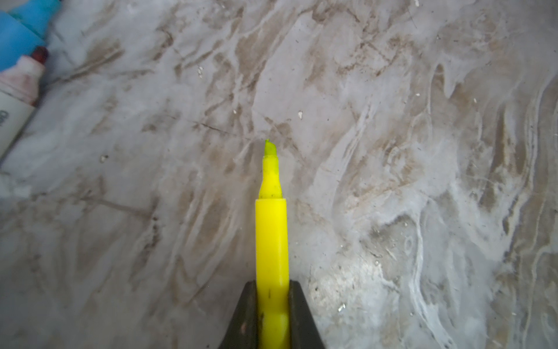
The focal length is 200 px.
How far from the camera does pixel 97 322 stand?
0.295 ft

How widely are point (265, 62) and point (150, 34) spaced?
6.3 centimetres

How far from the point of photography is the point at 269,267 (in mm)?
85

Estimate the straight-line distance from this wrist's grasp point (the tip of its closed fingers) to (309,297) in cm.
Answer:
2.0

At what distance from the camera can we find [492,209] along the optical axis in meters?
0.119

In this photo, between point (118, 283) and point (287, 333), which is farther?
point (118, 283)

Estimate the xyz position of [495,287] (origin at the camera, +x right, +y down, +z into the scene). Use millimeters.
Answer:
(129, 56, 114)

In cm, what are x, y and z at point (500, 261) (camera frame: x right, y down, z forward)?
(13.3, 4.3, 11.6)

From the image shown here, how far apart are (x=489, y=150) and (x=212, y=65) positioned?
17.5 cm

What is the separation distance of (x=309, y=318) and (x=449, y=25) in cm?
18.5

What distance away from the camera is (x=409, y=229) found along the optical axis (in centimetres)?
11.2

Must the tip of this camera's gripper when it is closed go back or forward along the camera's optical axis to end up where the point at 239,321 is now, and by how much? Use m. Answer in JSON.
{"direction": "back", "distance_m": 0.025}

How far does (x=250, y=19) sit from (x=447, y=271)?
17.6 centimetres

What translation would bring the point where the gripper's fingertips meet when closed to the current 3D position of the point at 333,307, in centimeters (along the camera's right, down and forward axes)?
(3.1, 0.9, 0.9)

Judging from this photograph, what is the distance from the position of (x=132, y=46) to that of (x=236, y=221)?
103mm

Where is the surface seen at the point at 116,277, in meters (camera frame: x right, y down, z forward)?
(-0.075, 0.041, 0.093)

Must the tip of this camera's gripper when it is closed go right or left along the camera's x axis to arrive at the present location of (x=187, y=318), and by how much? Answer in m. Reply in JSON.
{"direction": "left", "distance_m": 0.042}

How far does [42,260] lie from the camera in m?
0.090

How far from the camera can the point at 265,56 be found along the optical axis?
0.113m

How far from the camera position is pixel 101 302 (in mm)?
91

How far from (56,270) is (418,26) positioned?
23.7cm

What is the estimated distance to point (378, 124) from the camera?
4.58 inches

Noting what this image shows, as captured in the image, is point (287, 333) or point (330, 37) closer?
point (287, 333)

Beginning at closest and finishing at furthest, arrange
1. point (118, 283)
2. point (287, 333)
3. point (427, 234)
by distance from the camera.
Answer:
point (287, 333) → point (118, 283) → point (427, 234)

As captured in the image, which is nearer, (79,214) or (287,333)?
(287,333)

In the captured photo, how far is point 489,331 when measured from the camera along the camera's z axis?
0.365ft

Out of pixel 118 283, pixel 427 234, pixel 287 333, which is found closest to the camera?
pixel 287 333
